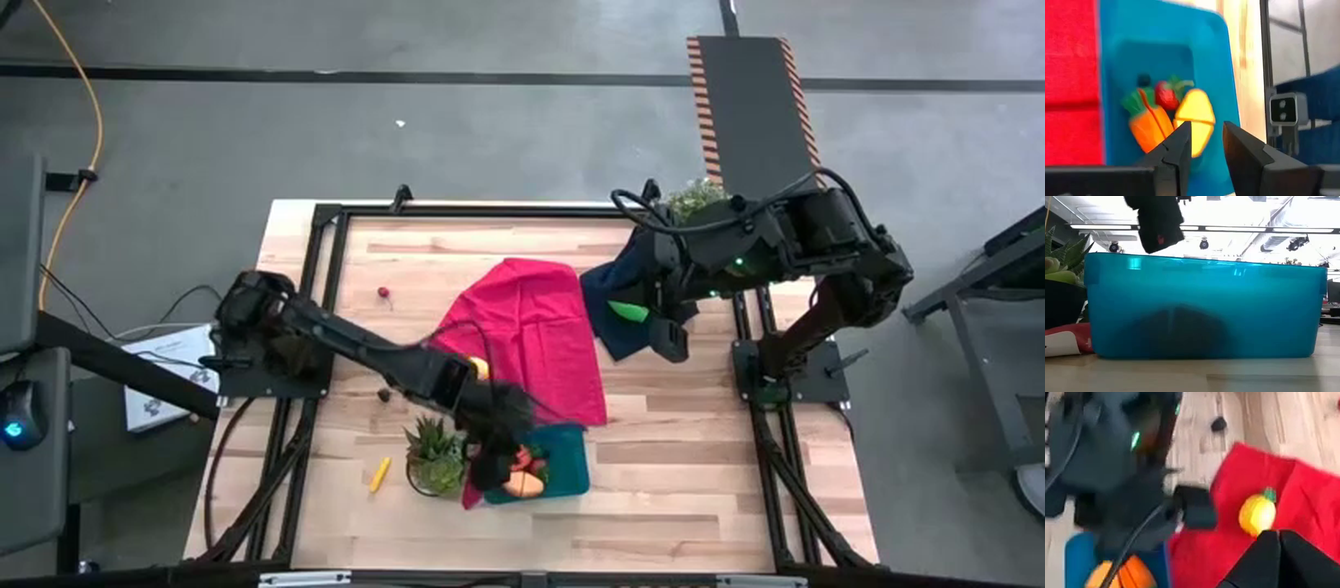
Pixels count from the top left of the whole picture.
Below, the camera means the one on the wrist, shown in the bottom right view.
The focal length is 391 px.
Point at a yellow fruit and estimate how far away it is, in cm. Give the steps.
Pixel: (1257, 511)
Edge pixels: (1239, 512), (1275, 512)
Size in pixels = 1275 - 1239 = 36 px
True size: about 5.1 cm
Distance from the camera = focal length * true size / size in pixels = 391 * 5.1 / 36 = 55.4 cm
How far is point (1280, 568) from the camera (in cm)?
8.3
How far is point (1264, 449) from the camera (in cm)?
65.2
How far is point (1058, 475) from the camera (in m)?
0.28
